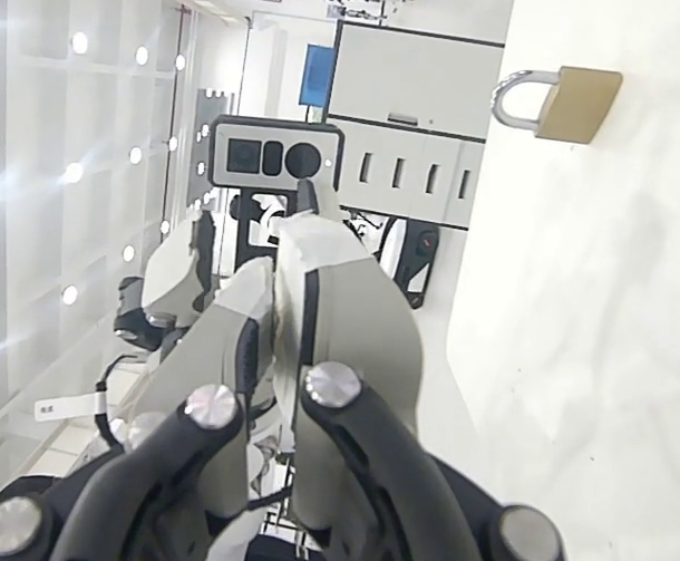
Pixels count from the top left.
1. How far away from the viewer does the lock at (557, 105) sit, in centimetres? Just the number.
31.3
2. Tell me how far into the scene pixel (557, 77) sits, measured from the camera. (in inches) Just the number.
12.2
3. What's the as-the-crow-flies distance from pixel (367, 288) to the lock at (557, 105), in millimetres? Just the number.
258
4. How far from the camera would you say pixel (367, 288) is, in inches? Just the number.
4.1
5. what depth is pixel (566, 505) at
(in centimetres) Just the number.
29.5
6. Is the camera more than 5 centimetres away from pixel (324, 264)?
yes
